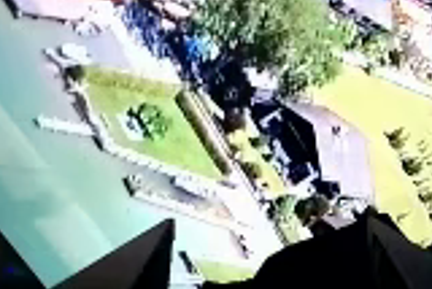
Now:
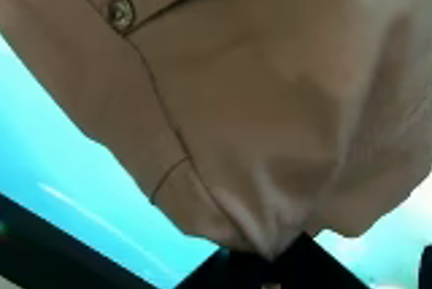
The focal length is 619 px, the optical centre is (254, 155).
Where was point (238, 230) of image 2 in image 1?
moved
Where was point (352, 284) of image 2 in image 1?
on the gripper
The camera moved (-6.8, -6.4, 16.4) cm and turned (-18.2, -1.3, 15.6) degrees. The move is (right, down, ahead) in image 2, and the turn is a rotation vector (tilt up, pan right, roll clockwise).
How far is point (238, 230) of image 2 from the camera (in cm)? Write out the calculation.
Same point in image 1: it moved, so can't triangulate
Depth ≈ 12.7 cm
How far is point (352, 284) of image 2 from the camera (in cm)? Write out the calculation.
Same point in image 1: it moves with the camera, so can't triangulate
Depth ≈ 12.4 cm
